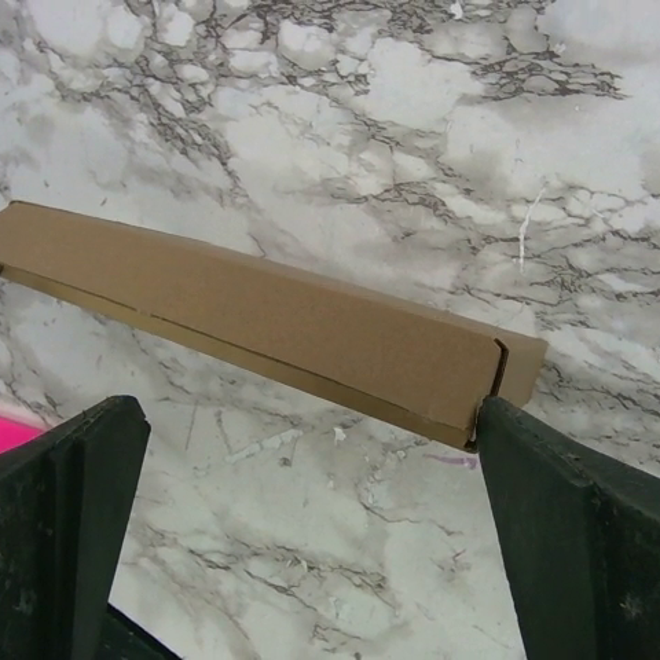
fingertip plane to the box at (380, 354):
17 mm
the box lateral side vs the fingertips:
right
